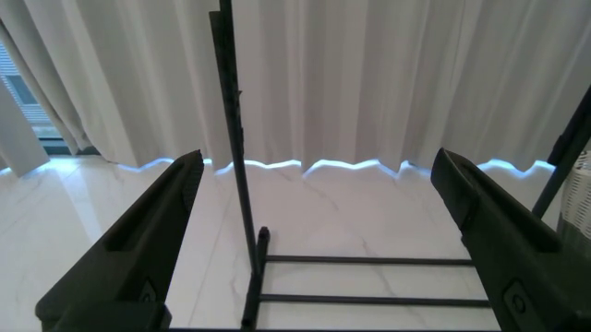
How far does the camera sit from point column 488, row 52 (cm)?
I'd estimate 113.6cm.

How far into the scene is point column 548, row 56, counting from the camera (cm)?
113.7cm from the camera.

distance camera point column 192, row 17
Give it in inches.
Looks like 43.5in.

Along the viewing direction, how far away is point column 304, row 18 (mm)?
Somewhere near 1089mm.

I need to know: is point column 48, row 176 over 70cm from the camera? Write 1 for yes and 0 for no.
1

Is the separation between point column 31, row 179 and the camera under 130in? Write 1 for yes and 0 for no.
1

